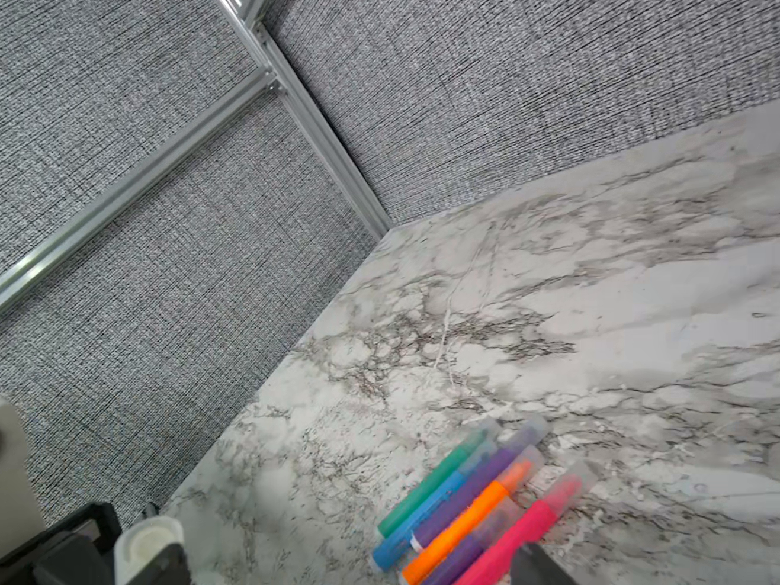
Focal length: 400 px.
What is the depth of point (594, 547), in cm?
23.2
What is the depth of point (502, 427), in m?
0.334
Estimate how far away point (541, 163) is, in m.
0.626
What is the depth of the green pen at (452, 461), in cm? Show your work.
Real size ≈ 12.8 cm
Endpoints: (378, 529), (496, 422)
Apparent size = √((496 − 378)² + (529 − 422)²) = 159 px
Distance from the camera = focal length × real size ÷ apparent size = 400 × 12.8 ÷ 159 = 32.2 cm
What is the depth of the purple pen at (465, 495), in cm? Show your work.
Real size ≈ 13.2 cm
Endpoints: (414, 547), (544, 419)
Apparent size = √((544 − 414)² + (547 − 419)²) = 182 px
Distance from the camera = focal length × real size ÷ apparent size = 400 × 13.2 ÷ 182 = 29.0 cm
